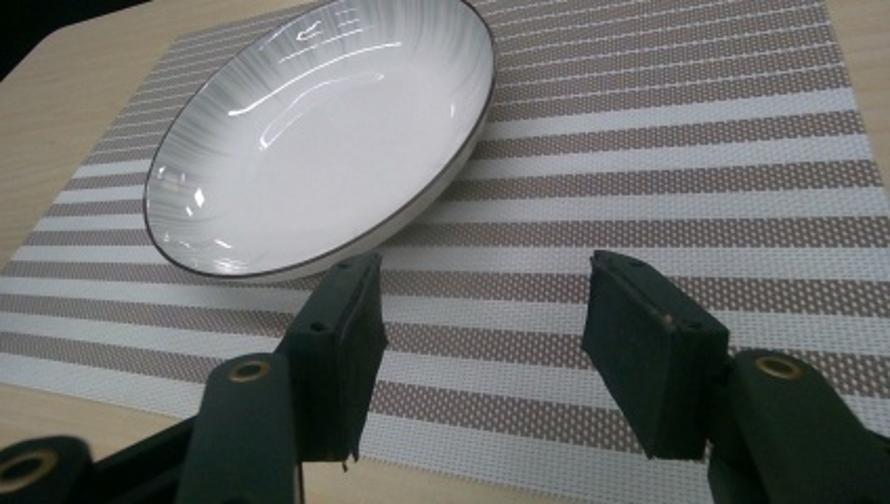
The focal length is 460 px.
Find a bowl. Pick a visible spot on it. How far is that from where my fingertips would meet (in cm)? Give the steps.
Where the fingertips would meet: at (480, 278), depth ≈ 11.2 cm
Bowl: at (320, 141), depth ≈ 25.0 cm
Ahead = object depth - fingertip depth = 25.0 - 11.2 = 13.8 cm
Right of the fingertips ≈ -7.7 cm
Down from the fingertips ≈ -6.7 cm
Distance = √(ahead² + right² + down²) = √(13.8² + (-7.7)² + (-6.7)²) = 17.2 cm
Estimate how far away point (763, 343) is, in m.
0.133
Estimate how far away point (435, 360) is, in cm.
16.4
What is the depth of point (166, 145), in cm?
24.0
